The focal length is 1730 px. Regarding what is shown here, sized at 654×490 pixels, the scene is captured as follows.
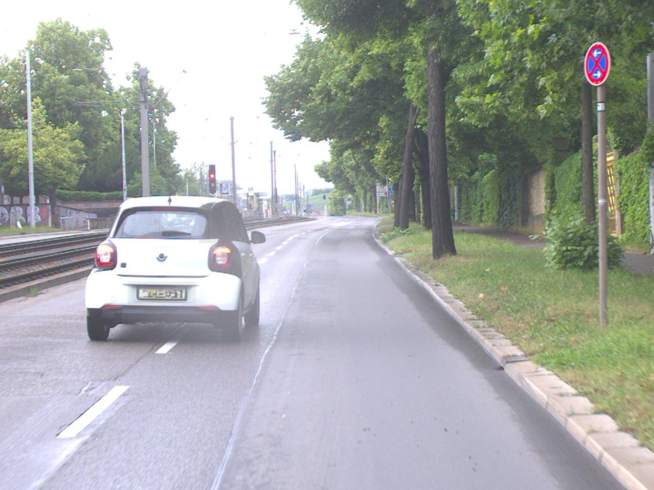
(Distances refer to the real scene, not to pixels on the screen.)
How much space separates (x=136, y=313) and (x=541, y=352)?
4.15 metres

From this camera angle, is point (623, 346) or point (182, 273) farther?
point (182, 273)

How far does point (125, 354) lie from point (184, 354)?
23.2 inches

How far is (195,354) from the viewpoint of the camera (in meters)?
17.0

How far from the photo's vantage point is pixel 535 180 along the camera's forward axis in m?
66.8

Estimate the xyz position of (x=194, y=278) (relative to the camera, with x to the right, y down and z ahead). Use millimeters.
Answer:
(-1320, 329, 17237)

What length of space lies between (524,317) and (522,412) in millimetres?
6749

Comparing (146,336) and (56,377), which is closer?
(56,377)

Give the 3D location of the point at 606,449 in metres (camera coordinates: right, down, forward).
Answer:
(1.64, 1.19, 10.12)

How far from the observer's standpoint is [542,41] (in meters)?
24.5

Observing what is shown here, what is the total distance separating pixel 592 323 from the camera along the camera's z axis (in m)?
17.1

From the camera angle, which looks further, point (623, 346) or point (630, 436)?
point (623, 346)

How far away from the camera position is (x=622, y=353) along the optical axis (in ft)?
46.8

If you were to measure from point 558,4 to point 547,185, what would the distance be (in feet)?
143

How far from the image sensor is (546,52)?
25.7 meters

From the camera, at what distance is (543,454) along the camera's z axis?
1043 cm

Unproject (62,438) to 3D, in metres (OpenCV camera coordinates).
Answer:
(-1.71, 1.25, 11.23)

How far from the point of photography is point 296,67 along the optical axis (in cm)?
6731

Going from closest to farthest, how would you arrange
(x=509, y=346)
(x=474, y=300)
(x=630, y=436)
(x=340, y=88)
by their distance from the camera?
(x=630, y=436) → (x=509, y=346) → (x=474, y=300) → (x=340, y=88)

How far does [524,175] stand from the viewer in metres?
70.3

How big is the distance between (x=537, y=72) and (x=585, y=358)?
15.7 metres

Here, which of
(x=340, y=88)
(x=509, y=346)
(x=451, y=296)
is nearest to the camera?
(x=509, y=346)

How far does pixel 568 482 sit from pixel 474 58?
26932 millimetres
